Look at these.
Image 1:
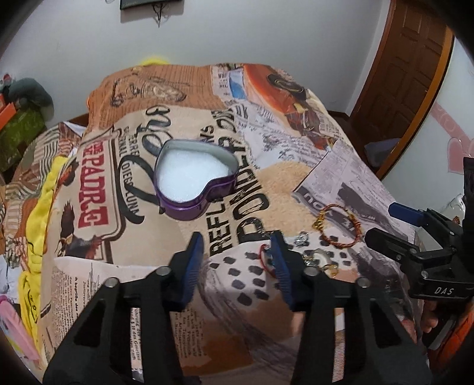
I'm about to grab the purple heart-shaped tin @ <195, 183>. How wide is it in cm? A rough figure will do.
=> 10
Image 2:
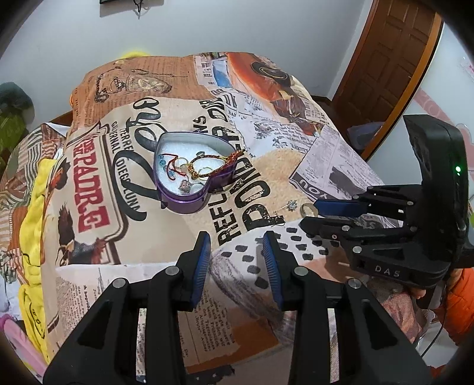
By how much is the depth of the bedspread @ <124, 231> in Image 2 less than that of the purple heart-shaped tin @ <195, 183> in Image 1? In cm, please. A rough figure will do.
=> 4
